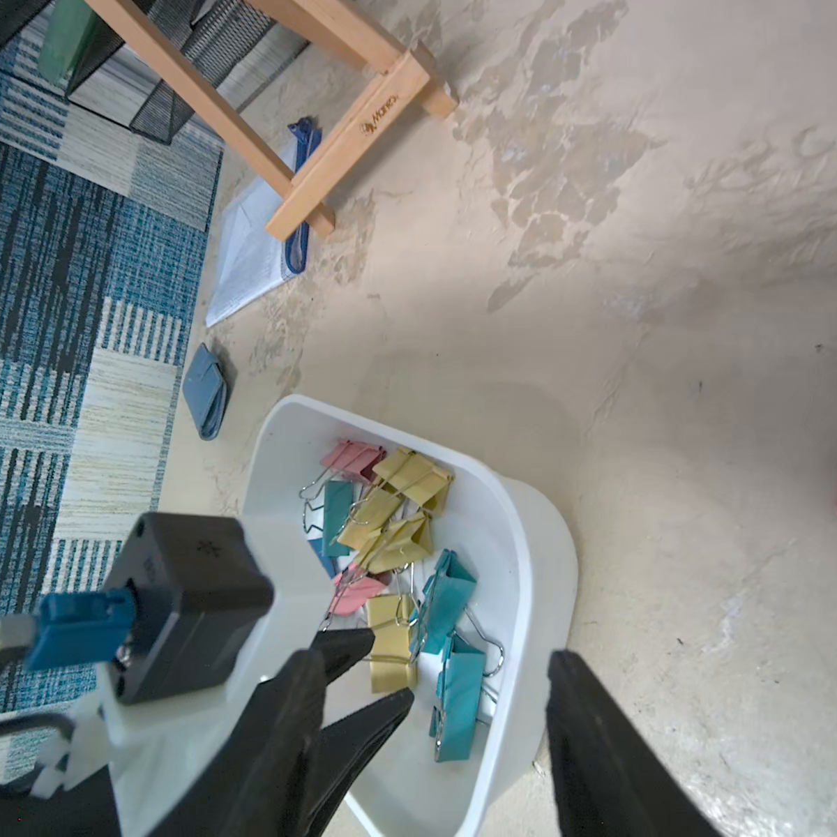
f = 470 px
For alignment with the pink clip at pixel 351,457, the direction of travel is left.
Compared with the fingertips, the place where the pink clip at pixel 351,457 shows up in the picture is higher.
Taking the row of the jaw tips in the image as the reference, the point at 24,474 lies above it.
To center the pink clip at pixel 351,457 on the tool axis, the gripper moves 2.4 inches to the left and 3.6 inches down.
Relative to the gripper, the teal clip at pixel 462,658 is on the right.
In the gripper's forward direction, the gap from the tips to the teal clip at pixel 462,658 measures 4.2 inches.
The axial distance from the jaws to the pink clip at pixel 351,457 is 9.1 inches.
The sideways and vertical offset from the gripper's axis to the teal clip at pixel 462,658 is 0.6 inches to the right and 5.2 inches down.
